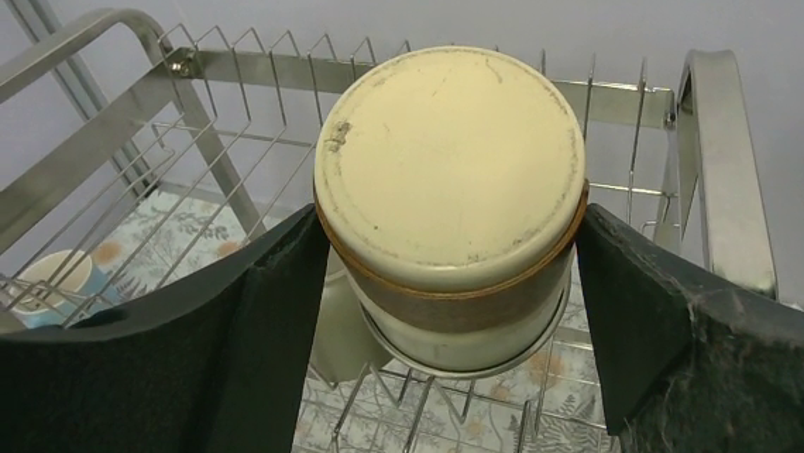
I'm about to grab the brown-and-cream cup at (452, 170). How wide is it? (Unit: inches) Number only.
2.3
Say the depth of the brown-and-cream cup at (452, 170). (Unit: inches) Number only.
4.8
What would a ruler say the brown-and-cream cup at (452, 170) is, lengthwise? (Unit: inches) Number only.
3.4
